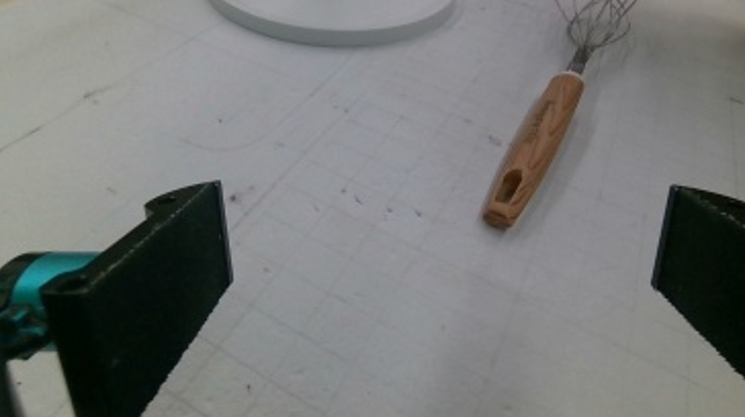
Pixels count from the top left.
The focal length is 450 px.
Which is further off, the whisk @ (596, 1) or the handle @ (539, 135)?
Of the whisk @ (596, 1) and the handle @ (539, 135), the more remote from the camera is the whisk.
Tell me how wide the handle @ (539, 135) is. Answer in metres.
Edge to edge, the handle @ (539, 135) spans 0.023m.
